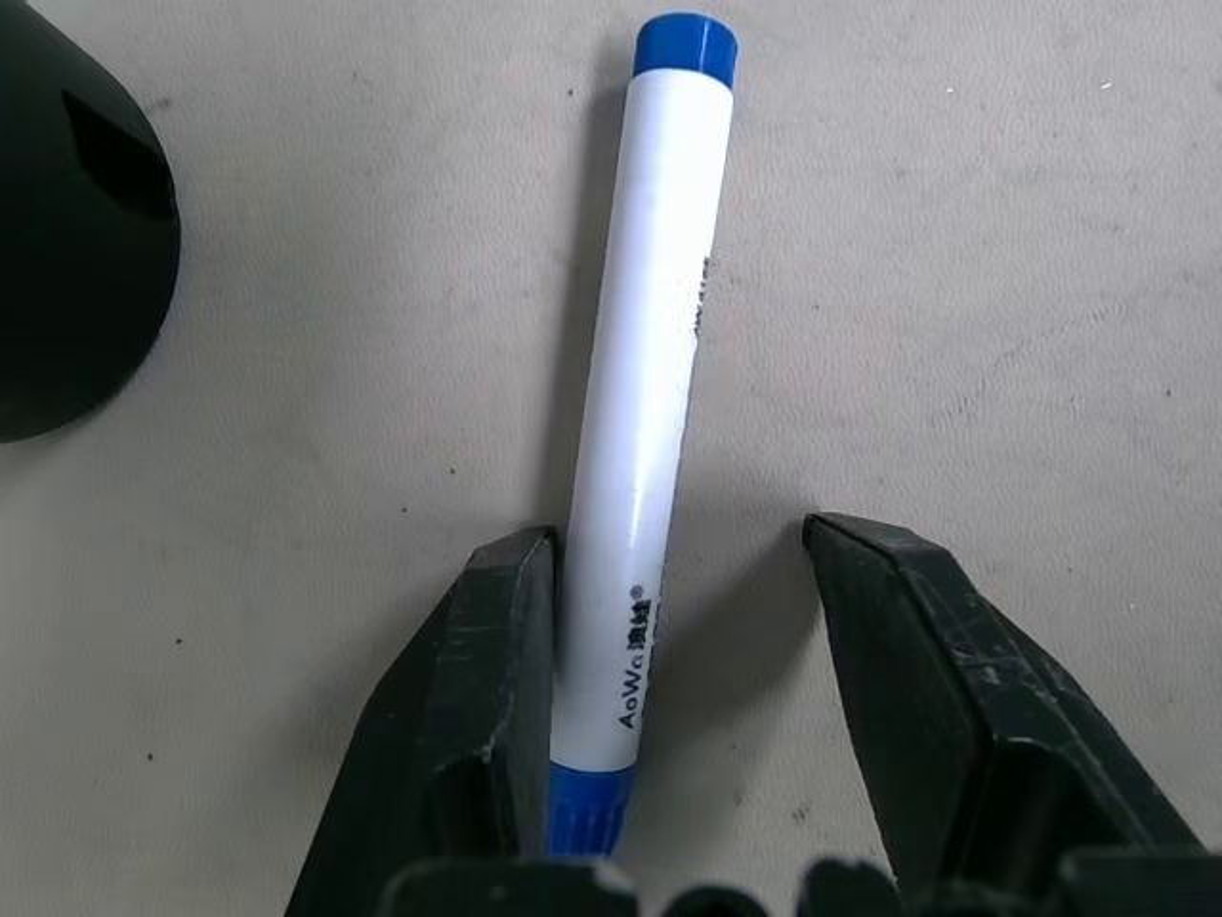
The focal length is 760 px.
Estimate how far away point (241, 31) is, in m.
0.105
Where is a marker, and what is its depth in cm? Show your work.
Location: (680, 100)
Endpoints: (583, 428), (680, 441)
Apparent span = √((680 − 583)² + (441 − 428)²) = 98 px
Real span ≈ 1.3 cm
Depth = focal length × real span / apparent span = 760 × 1.3 / 98 = 10.1 cm
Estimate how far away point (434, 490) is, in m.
0.107
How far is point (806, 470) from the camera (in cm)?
10.5
